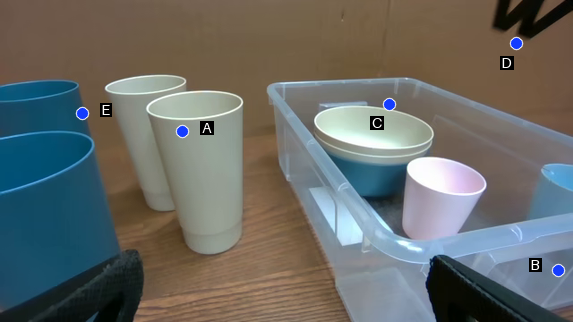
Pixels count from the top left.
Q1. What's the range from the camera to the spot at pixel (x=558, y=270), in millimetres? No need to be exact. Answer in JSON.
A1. {"result_mm": 228}

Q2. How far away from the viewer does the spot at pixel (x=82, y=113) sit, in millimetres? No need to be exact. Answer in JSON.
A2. {"result_mm": 345}

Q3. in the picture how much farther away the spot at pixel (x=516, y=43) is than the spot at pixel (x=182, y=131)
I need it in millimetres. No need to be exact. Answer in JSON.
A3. {"result_mm": 437}

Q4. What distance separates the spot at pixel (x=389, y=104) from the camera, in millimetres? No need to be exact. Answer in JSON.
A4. {"result_mm": 539}

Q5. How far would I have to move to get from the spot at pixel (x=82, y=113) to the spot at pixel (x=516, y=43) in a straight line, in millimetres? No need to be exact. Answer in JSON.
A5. {"result_mm": 888}

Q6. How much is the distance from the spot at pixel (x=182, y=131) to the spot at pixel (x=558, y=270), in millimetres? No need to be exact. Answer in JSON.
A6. {"result_mm": 325}

